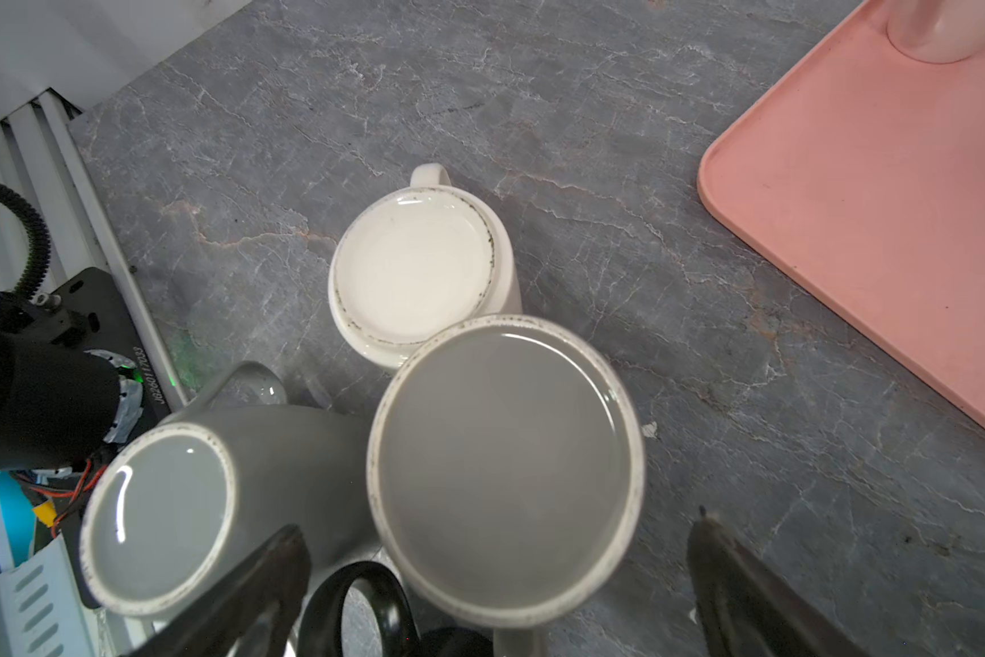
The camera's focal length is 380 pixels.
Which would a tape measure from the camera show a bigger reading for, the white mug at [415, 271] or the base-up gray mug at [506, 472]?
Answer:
The white mug.
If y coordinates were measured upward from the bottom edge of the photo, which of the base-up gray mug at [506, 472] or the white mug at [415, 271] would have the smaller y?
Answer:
The base-up gray mug.
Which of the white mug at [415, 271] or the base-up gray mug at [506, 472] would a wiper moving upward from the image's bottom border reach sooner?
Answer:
The base-up gray mug.
